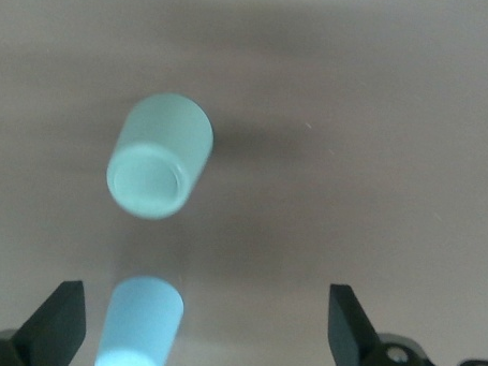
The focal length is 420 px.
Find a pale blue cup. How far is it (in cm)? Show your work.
Location: (163, 148)
Edge pixels: (120, 136), (199, 175)
Apparent span = √((199 − 120)² + (175 − 136)²) = 88 px
Real span ≈ 6.1 cm
Distance = focal length × real span ÷ apparent span = 420 × 6.1 ÷ 88 = 29.1 cm
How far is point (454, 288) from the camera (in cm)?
41.4
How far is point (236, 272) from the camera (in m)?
0.41
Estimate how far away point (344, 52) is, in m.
0.32
